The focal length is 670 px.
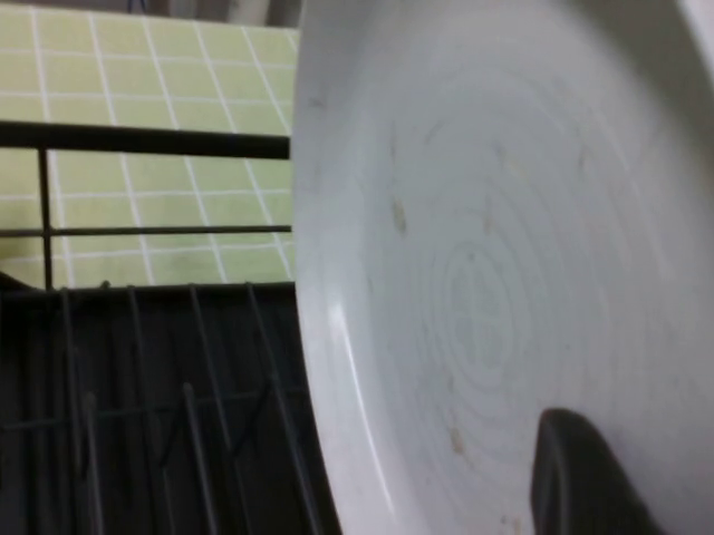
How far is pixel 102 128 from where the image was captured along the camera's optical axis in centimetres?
24.0

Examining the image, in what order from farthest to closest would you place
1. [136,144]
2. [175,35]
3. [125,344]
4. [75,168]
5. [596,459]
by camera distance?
[175,35]
[75,168]
[125,344]
[136,144]
[596,459]

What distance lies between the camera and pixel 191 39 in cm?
49.0

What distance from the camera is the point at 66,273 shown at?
337 mm

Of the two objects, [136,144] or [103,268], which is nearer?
[136,144]

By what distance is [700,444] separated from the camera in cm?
9.2

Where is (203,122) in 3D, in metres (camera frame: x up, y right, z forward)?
(0.103, -0.097, 0.435)

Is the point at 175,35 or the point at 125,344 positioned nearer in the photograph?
the point at 125,344

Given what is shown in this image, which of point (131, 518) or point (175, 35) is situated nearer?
point (131, 518)

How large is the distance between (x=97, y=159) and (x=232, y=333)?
14.5cm

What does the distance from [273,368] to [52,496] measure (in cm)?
10.3

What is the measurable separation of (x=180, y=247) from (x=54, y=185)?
7.8 centimetres

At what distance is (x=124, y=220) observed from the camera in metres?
0.366

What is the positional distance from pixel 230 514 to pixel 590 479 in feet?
0.662

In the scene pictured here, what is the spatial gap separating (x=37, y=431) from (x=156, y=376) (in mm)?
51

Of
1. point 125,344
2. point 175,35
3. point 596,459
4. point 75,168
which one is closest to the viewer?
point 596,459

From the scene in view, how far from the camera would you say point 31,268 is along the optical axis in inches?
13.13

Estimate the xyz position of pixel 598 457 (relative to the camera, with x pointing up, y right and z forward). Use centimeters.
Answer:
(-2.5, 3.5, 9.8)

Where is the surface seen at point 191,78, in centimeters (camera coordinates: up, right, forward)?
(13.8, -11.0, 46.0)

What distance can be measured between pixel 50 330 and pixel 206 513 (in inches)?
4.41

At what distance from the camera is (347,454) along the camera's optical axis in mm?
203

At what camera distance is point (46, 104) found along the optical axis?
409 mm

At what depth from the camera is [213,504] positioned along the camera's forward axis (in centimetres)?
25.9
